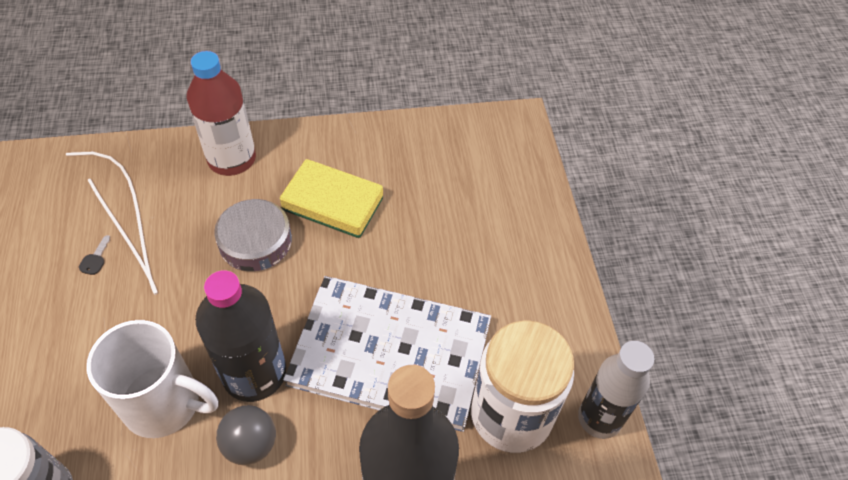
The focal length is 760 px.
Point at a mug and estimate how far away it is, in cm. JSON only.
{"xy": [139, 368], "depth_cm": 78.3}
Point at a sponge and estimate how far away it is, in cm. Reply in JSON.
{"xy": [332, 198], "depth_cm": 90.6}
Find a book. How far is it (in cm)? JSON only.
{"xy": [384, 340], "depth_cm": 81.2}
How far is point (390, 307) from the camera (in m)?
0.83
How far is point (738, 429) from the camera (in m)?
1.42
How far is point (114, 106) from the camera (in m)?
1.84
